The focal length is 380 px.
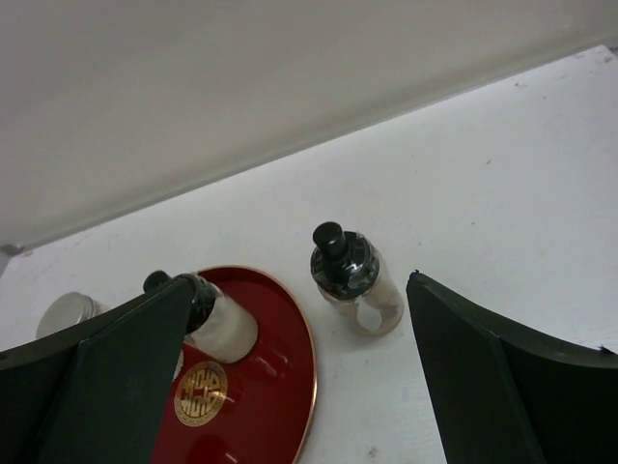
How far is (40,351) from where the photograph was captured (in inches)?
3.08

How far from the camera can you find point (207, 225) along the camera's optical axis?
0.592m

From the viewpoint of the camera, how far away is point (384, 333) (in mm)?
383

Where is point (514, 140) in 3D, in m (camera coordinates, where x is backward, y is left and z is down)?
(-0.459, -0.248, -0.116)

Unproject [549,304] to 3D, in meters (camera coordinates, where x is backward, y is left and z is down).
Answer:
(-0.342, -0.218, 0.062)

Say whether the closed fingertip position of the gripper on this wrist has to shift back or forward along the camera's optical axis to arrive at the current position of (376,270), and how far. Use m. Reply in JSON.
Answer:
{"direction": "forward", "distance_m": 0.174}

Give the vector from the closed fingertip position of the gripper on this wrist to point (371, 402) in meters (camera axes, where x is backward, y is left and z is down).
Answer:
(-0.205, -0.062, 0.137)

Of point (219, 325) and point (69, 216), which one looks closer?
point (219, 325)

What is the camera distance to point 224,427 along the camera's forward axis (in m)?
0.392

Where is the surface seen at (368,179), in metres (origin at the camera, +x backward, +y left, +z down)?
(-0.515, -0.078, -0.076)

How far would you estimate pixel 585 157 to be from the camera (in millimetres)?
410

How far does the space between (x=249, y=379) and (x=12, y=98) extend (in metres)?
0.516

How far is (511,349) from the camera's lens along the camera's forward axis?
7.4cm

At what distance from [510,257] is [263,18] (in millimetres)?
401

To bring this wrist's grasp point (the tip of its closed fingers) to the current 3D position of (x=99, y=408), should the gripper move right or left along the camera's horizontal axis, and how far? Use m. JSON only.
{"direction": "left", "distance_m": 0.043}

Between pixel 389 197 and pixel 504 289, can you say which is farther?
pixel 389 197

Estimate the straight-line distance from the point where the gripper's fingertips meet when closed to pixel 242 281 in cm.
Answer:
35.5

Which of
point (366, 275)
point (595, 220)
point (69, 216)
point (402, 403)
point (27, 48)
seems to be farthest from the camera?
point (69, 216)

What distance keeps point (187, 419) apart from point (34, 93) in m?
0.489

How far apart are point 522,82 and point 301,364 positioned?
1.526ft

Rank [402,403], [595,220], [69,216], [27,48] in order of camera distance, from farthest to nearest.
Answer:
1. [69,216]
2. [27,48]
3. [595,220]
4. [402,403]

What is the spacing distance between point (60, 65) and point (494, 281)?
596mm

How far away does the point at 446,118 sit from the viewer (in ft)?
1.721

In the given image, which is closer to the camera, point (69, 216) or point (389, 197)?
point (389, 197)

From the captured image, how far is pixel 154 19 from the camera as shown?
18.14 inches

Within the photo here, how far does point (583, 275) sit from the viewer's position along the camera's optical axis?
0.344 metres

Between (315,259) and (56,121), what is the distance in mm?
496
